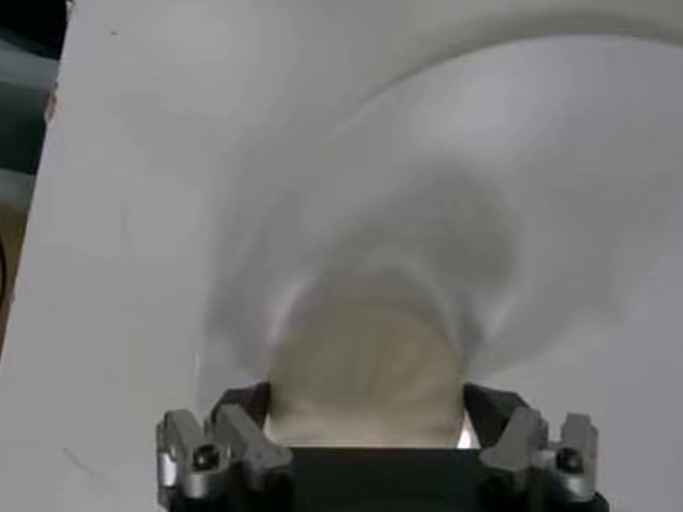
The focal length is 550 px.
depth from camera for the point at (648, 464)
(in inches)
about 9.3 inches

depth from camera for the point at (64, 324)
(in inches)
about 10.1 inches

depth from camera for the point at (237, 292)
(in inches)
about 9.0 inches

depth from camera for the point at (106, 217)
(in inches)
about 10.2 inches

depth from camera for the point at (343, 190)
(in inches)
about 9.1 inches

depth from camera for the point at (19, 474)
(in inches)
about 10.1 inches

